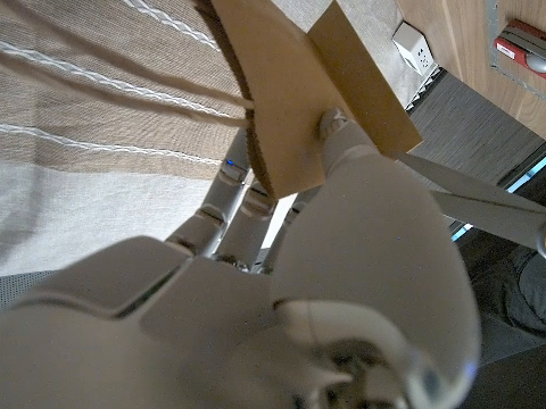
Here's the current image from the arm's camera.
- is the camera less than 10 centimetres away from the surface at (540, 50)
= No.
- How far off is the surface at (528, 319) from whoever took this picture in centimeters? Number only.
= 107.7
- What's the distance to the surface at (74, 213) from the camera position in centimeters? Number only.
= 53.6
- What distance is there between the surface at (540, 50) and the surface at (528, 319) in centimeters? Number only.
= 141.2
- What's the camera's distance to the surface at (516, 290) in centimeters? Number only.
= 112.0
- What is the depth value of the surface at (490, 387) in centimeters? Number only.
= 145.3
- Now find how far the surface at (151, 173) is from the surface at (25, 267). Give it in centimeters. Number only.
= 29.6
